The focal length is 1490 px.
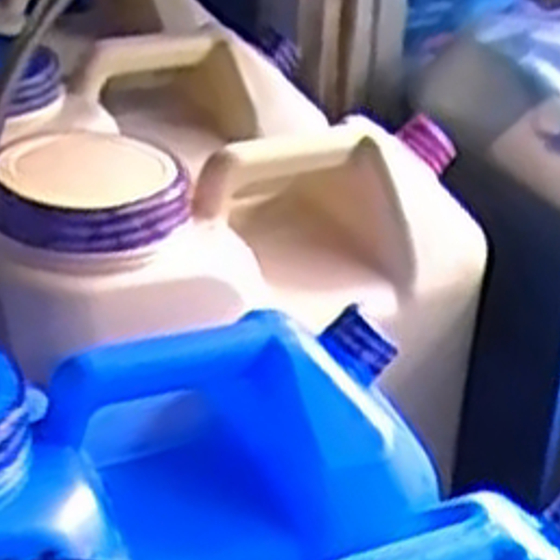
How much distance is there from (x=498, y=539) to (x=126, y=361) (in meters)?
0.24

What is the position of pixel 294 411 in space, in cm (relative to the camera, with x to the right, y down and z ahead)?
(0.8, 6.8, 78.0)

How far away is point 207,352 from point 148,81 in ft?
1.51

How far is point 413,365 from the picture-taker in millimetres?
1020

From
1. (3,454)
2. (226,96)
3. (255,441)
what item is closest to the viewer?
(3,454)

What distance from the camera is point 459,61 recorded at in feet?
4.18

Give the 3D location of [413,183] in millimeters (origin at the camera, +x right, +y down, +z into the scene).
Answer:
(93, -67, 1029)

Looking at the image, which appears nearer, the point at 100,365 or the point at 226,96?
the point at 100,365

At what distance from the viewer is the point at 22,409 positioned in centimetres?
72.2

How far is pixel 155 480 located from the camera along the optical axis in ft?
2.60

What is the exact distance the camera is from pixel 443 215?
1034 mm

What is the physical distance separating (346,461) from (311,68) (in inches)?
22.41

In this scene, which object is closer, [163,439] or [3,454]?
[3,454]

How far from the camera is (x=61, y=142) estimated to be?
3.225 feet

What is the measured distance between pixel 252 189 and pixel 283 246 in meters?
0.05

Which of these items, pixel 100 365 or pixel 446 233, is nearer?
pixel 100 365

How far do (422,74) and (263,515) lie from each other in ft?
2.03

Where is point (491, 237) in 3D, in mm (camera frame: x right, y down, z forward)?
(150, -30, 1050)

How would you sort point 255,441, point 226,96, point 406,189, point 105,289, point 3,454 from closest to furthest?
point 3,454, point 255,441, point 105,289, point 406,189, point 226,96

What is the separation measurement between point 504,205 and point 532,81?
5.99 inches

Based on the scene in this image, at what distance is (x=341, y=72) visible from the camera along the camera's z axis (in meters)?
1.28

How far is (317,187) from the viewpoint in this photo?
102.5cm

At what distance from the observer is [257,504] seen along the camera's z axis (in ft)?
2.55
